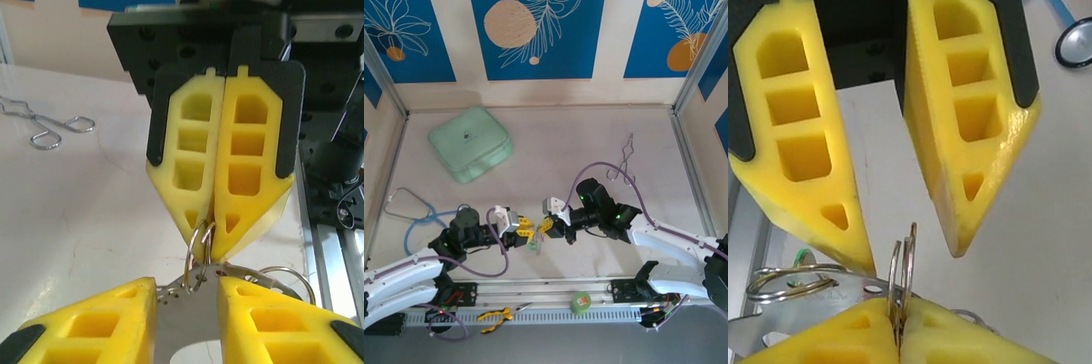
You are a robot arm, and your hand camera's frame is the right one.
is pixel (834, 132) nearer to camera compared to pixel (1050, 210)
Yes.

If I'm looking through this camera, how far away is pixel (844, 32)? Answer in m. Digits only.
0.135

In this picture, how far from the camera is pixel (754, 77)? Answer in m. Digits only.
0.093

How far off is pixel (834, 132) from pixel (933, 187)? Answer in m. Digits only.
0.034

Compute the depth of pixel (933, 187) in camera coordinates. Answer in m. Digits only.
0.116

